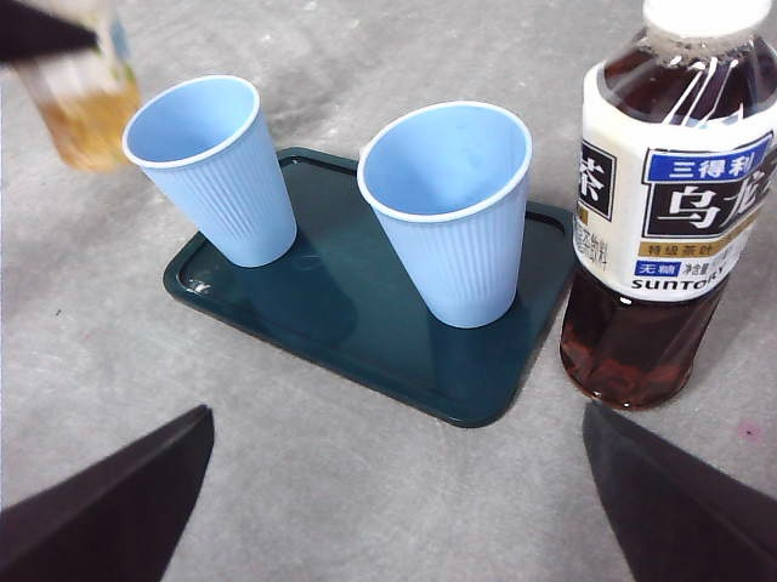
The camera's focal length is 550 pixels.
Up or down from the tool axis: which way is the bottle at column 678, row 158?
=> up
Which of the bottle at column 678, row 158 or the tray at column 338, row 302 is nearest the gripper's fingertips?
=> bottle
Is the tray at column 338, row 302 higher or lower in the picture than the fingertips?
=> higher
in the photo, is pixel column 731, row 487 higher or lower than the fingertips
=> lower
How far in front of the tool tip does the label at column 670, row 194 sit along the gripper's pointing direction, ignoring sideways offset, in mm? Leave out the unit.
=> 59
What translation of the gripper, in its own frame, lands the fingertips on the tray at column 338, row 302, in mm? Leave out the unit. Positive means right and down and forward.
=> -40, 65, 226
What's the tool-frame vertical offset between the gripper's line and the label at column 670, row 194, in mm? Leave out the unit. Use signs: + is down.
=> -39
